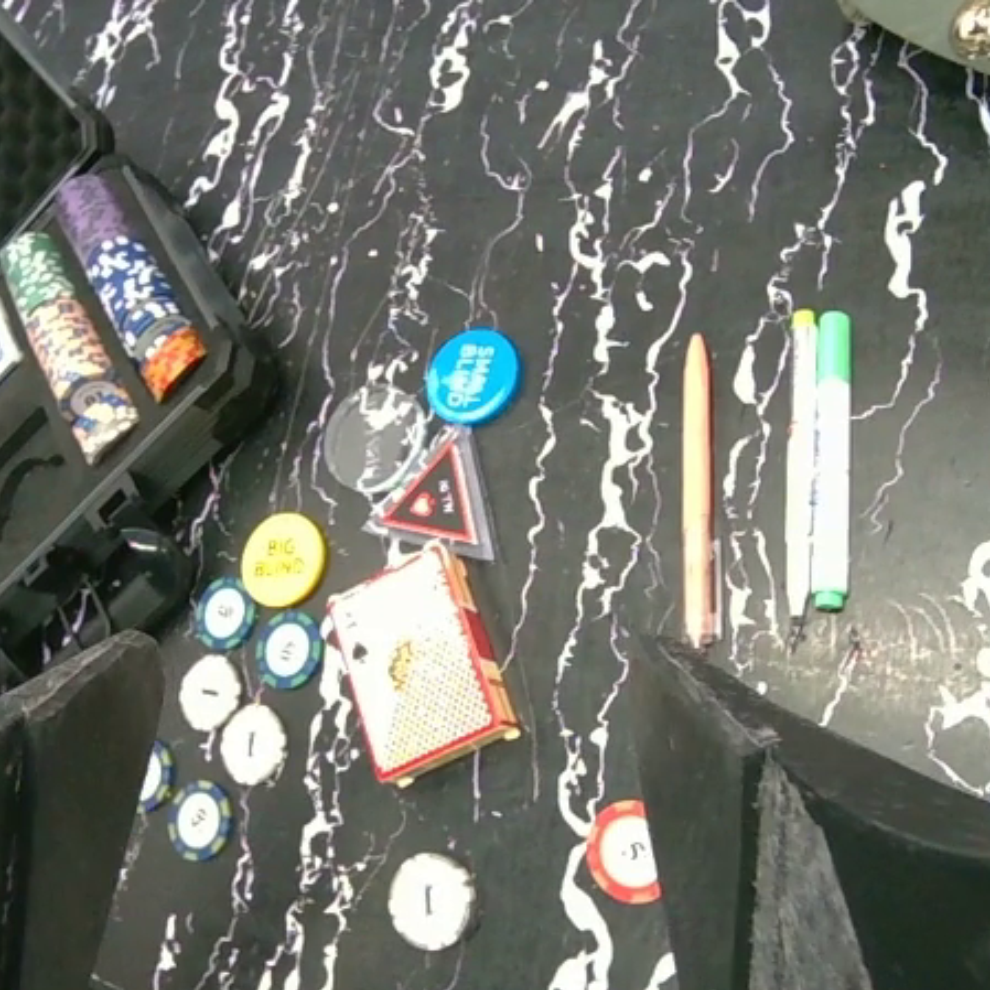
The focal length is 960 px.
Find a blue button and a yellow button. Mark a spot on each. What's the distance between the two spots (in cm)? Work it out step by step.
Blue button: pixel (472, 380), depth ≈ 47.4 cm
Yellow button: pixel (283, 556), depth ≈ 50.4 cm
Difference in the image plane ≈ 13.2 cm
Depth difference = 50.4 - 47.4 = 3.0 cm
Straight-line distance = √(difference in the image plane² + depth difference²) = √(13.2² + 3.0²) = 13.5 cm
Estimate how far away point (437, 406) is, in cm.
48.2
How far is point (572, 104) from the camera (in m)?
0.49
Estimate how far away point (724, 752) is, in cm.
10.0
